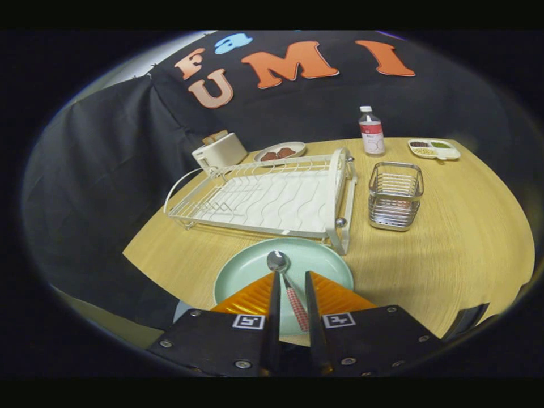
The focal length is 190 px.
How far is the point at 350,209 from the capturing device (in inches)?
12.19

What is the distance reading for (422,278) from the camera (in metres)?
0.165

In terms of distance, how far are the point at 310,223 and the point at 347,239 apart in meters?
0.090

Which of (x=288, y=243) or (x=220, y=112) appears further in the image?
(x=220, y=112)

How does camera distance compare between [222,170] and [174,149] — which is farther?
[174,149]

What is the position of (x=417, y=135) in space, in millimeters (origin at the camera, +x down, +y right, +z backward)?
(-313, 549, -504)

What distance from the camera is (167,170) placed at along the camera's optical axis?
41.38 inches

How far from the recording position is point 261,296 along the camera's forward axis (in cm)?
10.3

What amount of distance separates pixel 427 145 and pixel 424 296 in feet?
1.573

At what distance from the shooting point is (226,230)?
408 mm

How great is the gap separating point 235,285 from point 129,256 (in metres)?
0.494

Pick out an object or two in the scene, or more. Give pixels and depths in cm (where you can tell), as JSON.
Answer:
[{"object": "spoon", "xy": [285, 280]}, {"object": "plate", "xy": [256, 266], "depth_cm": 27.4}, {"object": "bottle", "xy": [371, 131], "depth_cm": 38.6}, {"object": "dish rack", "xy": [262, 195], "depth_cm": 47.2}]

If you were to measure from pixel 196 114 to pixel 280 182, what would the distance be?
0.907 m

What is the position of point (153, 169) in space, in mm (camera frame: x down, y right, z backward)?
(-255, -739, -973)

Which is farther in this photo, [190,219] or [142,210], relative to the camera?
[142,210]

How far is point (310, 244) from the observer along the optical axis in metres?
0.259

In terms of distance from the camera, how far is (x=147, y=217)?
970 millimetres

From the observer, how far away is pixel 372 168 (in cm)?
41.0
